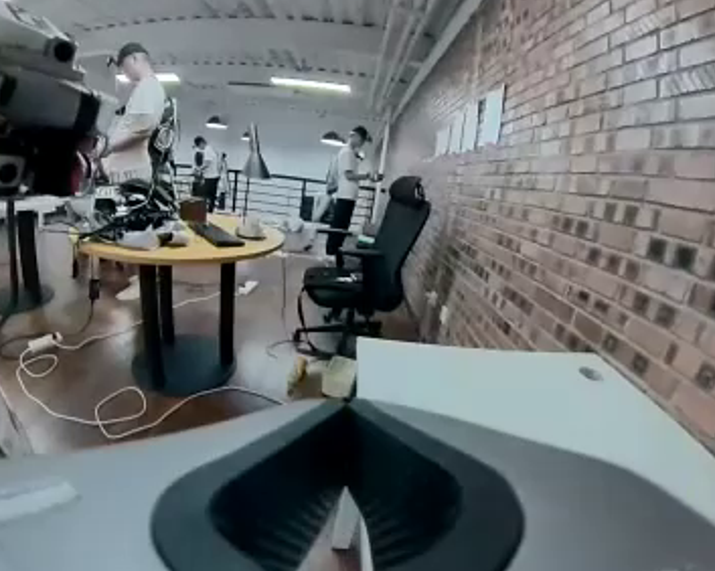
Q: Range to the table at [547, 389]?
A: ~0.51 m.
Q: Need depth of the surface at [483, 302] from the camera.
A: ~1.30 m.
Q: Who's farther from the camera here, the surface at [555, 260] or the surface at [507, 169]?
A: The surface at [507, 169].
Q: How much distance lies between the table at [547, 389] and the surface at [555, 260], point to point?
A: ~0.49 m.
Q: Give me the range from the camera to the surface at [426, 264].
A: ~2.24 m.
Q: I wonder if the surface at [391, 288] is further away from the camera than the surface at [112, 393]. Write 1 for yes and 0 for no.
A: 1
